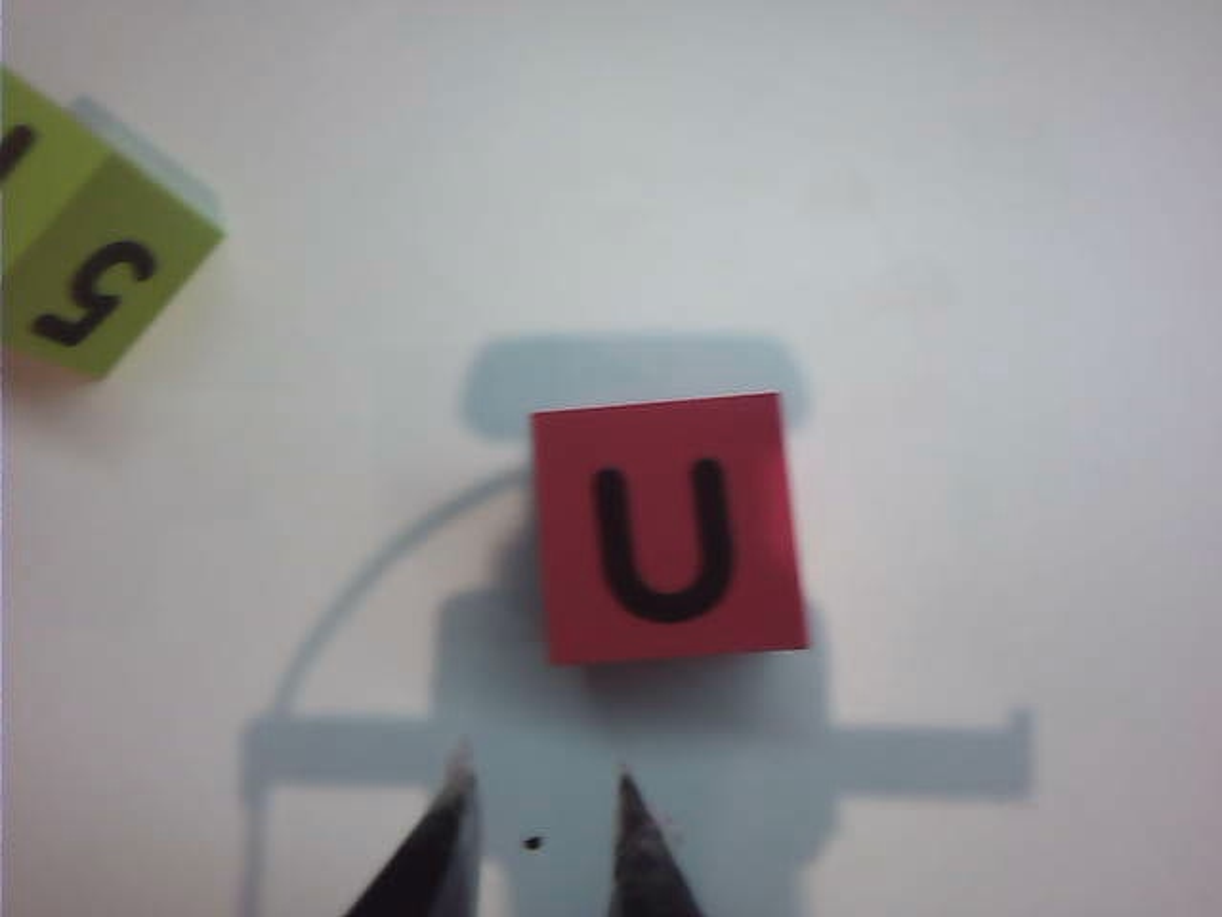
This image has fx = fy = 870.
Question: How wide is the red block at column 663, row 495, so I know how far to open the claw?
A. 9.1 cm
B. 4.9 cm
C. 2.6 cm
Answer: B

